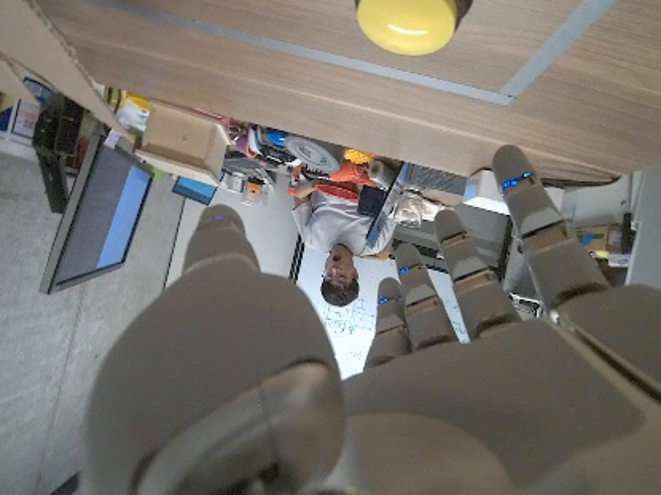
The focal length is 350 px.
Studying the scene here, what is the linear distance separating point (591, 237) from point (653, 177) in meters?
0.309

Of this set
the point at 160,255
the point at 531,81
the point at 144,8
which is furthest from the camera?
the point at 160,255

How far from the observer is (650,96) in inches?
12.09

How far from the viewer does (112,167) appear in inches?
38.69

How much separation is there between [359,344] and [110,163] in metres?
1.589

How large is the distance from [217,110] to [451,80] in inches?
17.03

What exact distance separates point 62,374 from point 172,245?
1007 mm

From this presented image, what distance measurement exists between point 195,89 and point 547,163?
0.544 m

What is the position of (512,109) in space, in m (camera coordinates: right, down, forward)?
(0.200, -0.139, 0.385)

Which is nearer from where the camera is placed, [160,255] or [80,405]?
[80,405]

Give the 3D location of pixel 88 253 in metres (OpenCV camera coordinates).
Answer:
(-0.678, 0.018, 1.008)

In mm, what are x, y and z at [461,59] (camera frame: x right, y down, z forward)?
(122, -160, 329)

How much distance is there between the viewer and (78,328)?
5.541 ft

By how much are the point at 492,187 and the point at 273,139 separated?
52.1 centimetres

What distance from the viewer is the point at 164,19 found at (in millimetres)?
401

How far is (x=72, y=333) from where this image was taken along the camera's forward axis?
1653 millimetres

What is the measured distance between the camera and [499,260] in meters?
2.223

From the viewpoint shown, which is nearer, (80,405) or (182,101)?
(182,101)

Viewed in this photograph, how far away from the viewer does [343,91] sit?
1.471 ft

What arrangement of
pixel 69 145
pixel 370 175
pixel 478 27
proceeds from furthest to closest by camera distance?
pixel 370 175, pixel 69 145, pixel 478 27

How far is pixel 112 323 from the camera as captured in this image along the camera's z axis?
6.386ft

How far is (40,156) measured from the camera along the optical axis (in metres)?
0.930

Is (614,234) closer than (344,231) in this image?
Yes
